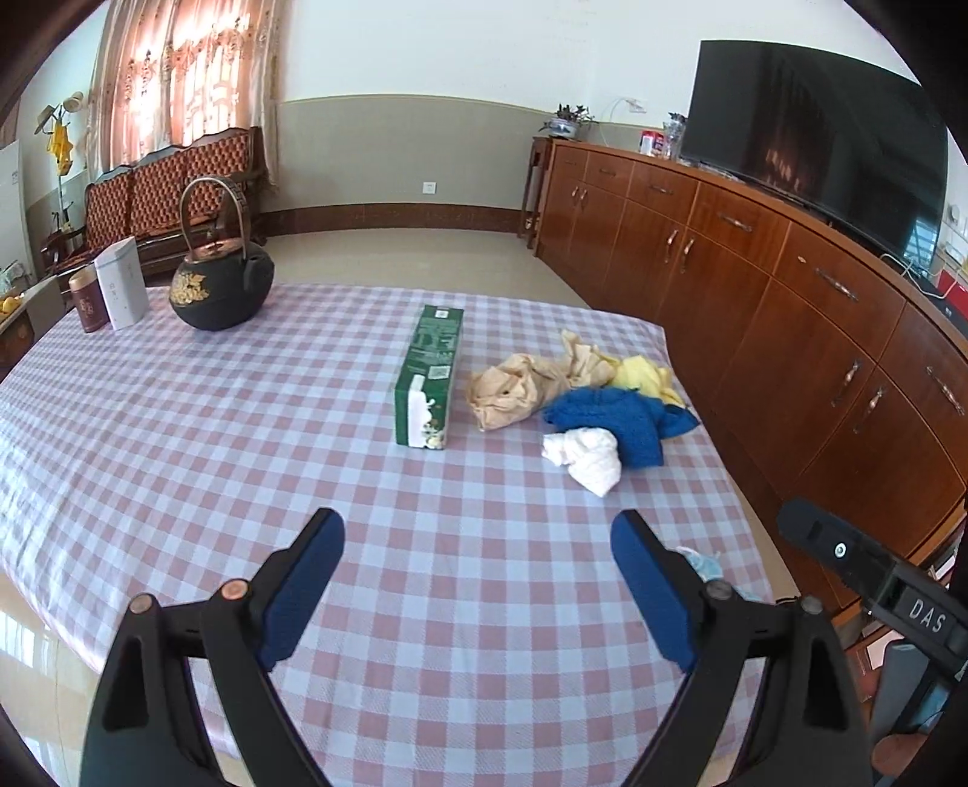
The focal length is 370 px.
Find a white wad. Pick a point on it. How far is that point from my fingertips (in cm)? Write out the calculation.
Where the fingertips would meet: pixel (472, 508), depth ≈ 13.1 cm
White wad: pixel (587, 456), depth ≈ 23.8 cm
Forward = object depth − fingertip depth = 23.8 − 13.1 = 10.7 cm
Right of the fingertips ≈ 7.7 cm
Down from the fingertips ≈ -0.5 cm
Distance = √(forward² + right² + down²) = √(10.7² + 7.7² + (-0.5)²) = 13.2 cm
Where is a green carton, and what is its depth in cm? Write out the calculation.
Location: (426, 376)
Opposite edges: (399, 373), (452, 380)
Size in the image = √((452 − 399)² + (380 − 373)²) = 53 px
Real size ≈ 3.8 cm
Distance = focal length × real size ÷ size in the image = 370 × 3.8 ÷ 53 = 26.5 cm
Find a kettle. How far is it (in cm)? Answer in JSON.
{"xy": [221, 290], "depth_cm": 33.4}
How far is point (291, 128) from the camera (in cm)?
166.4
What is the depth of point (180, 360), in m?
0.328
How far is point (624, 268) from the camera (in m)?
1.340
